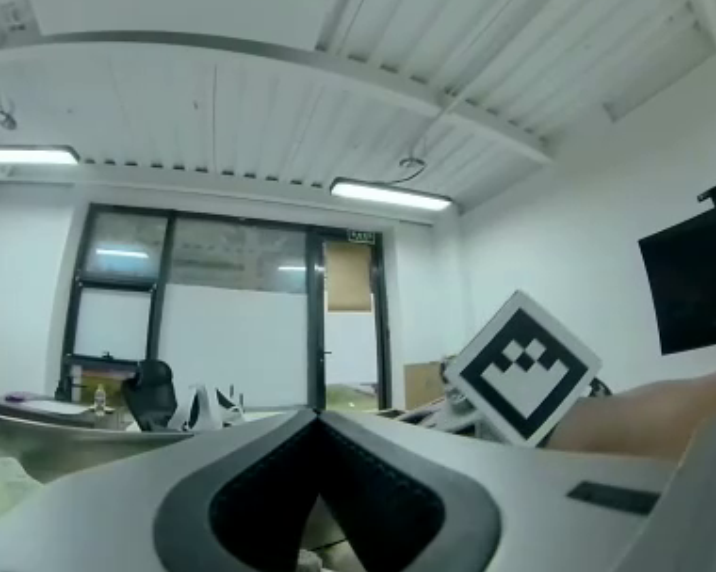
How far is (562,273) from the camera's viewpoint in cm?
260.7

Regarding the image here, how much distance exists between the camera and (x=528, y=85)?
1.91 m

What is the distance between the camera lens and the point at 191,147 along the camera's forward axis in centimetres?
222.4

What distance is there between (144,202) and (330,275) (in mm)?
2357

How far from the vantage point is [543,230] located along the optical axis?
9.162 feet

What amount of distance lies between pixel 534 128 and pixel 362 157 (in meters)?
1.80

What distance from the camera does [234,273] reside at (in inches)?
116.94

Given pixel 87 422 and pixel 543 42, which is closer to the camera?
pixel 87 422

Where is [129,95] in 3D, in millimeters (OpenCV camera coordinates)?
(-1699, -1449, 1466)

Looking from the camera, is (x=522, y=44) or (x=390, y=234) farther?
(x=390, y=234)

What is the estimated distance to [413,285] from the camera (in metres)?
3.73

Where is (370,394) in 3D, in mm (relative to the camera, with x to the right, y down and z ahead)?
(165, 1333, 3412)

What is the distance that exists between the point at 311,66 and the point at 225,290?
7.697ft

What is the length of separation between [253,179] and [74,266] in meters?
2.18

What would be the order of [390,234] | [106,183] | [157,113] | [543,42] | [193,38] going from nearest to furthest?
[193,38]
[543,42]
[157,113]
[106,183]
[390,234]

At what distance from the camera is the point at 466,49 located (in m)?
1.61

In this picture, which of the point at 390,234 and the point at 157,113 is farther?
the point at 390,234

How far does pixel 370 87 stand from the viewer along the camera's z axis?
5.473 ft

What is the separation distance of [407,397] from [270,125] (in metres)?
3.16

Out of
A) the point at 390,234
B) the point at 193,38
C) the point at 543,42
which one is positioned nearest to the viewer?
the point at 193,38

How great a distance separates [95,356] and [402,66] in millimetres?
3816

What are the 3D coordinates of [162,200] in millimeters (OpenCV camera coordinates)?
(-2126, -934, 2600)

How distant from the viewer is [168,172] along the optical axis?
7.997 feet
